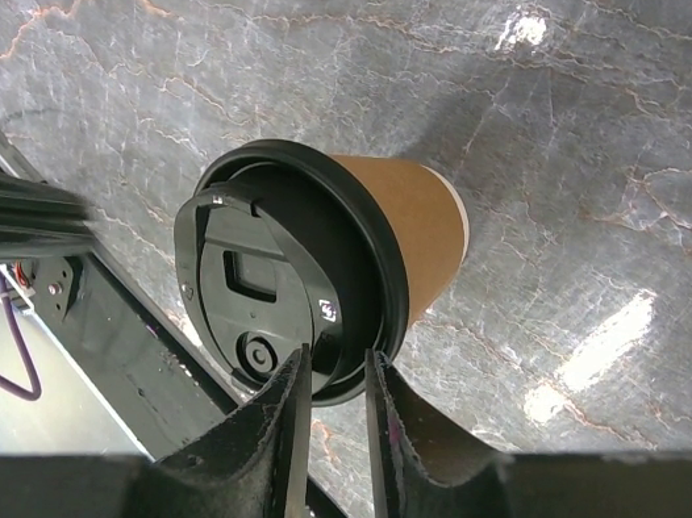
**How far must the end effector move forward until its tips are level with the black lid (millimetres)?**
15mm.

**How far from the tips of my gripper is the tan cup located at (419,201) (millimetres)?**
63mm.

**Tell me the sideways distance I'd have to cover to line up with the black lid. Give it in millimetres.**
Left: 13mm.

